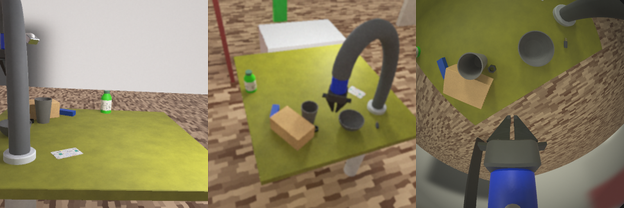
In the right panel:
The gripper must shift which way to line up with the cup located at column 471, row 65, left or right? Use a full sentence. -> To grasp the cup located at column 471, row 65, the jaws have to slide left.
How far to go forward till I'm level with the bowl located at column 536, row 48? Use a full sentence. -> The fingertips would draw even with the bowl located at column 536, row 48 after a forward move of 0.195 meters.
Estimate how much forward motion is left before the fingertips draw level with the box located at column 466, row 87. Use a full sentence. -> The forward offset of the box located at column 466, row 87 from the gripper's fingertips along the gripper's pointing direction is 0.121 meters.
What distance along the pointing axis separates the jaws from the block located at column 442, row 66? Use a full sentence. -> The along-axis distance from the fingertips to the block located at column 442, row 66 works out to 0.166 meters.
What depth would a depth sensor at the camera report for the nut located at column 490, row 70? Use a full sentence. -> From the viewpoint of this photo, the nut located at column 490, row 70 is 0.299 meters away.
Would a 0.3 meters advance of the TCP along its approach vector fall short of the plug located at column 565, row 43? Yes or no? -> No.
